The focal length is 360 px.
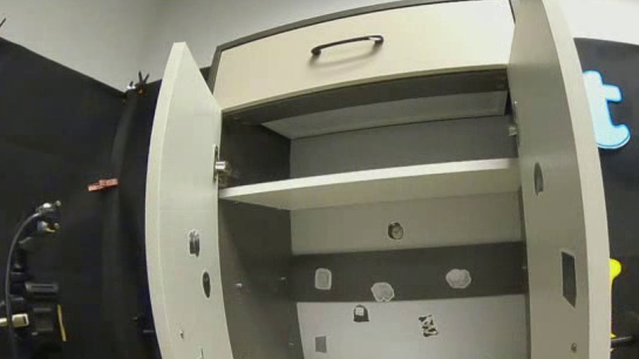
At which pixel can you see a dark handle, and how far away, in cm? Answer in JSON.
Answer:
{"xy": [347, 43], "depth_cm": 49.4}

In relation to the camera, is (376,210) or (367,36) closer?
(367,36)

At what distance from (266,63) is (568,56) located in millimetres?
461

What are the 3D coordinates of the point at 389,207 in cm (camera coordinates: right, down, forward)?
(14.3, 6.4, 71.1)

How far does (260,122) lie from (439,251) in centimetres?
44.6

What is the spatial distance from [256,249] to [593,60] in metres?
1.018

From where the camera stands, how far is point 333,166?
2.455ft

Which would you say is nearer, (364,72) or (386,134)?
(364,72)

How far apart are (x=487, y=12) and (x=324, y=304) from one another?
0.695 metres

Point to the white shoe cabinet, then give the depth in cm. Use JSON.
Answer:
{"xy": [379, 184], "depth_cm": 53.8}

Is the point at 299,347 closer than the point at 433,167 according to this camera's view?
No

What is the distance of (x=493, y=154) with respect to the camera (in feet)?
2.066

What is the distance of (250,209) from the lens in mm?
643

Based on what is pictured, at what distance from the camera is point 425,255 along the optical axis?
2.175 feet

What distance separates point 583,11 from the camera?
785 mm

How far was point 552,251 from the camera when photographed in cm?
23.9

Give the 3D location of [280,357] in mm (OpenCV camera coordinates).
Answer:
(-104, 391, 634)

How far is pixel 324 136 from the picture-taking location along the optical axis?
30.27 inches

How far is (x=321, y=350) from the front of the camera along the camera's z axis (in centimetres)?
70.5
